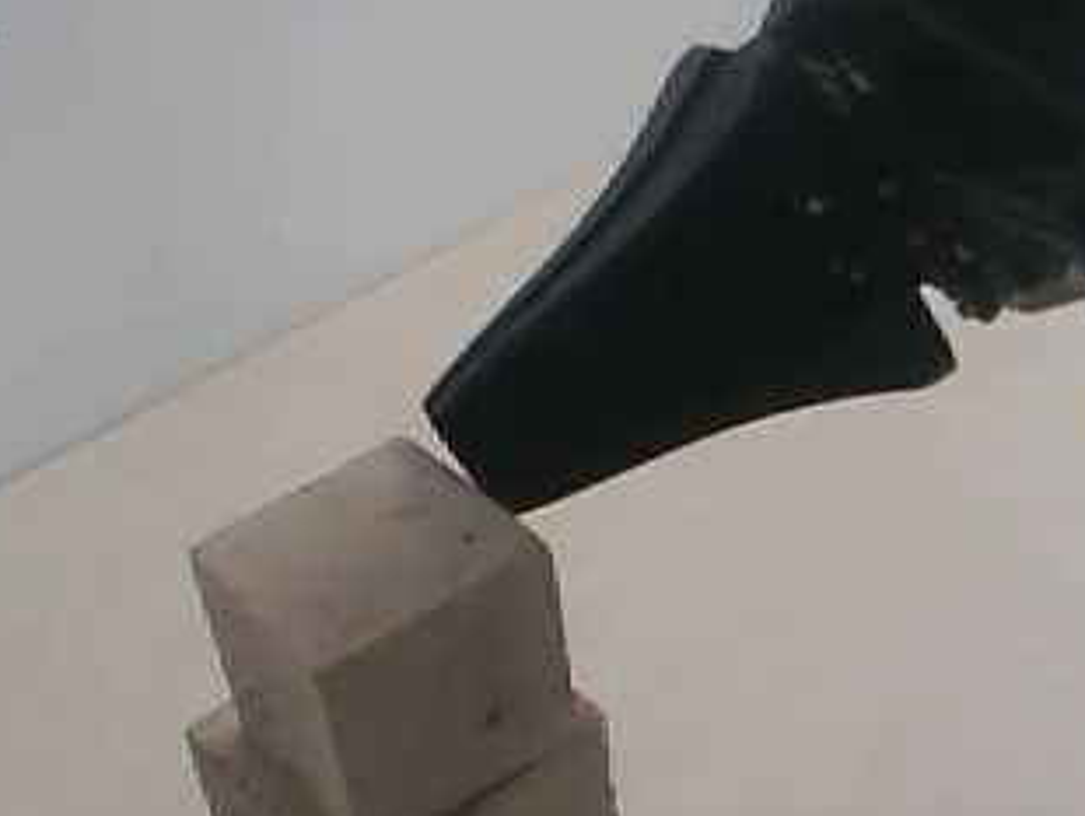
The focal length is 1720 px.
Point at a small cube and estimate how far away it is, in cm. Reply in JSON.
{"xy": [383, 611], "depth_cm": 24.5}
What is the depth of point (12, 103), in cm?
64.1
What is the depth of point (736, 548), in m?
0.610
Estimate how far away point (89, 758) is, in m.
0.571
